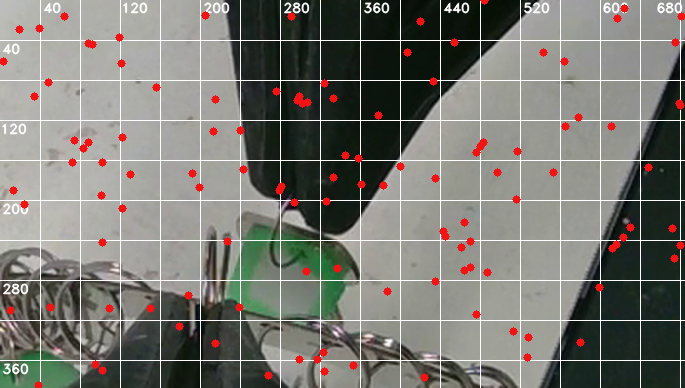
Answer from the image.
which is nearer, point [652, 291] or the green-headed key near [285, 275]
The green-headed key near [285, 275], I think.
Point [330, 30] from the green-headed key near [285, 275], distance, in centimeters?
About 5.6 cm.
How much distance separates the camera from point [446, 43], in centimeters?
I'd say 13.3 cm.
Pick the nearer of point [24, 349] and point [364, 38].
Going with point [364, 38].
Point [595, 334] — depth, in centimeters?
The depth is 33.8 cm.
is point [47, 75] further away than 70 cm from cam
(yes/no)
No.
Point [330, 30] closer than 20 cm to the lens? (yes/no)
Yes.
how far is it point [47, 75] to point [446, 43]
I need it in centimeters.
Close to 27.1 cm.
